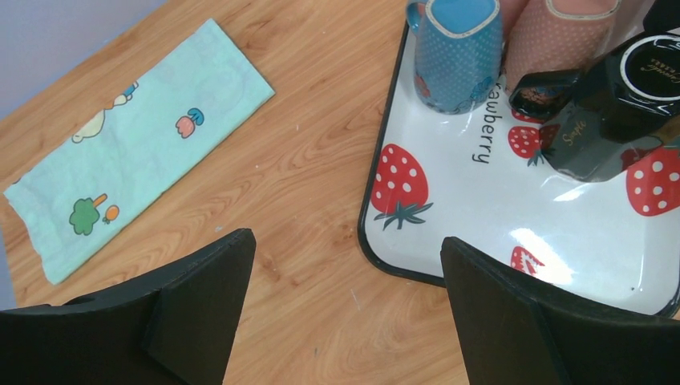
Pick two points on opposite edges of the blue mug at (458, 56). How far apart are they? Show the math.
True span ≈ 7.3 cm
Edge pixels: (414, 56), (500, 56)
Apparent span = 500 − 414 = 86 px
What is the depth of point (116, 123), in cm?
44.6
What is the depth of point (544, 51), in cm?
27.5
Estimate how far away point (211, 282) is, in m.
0.106
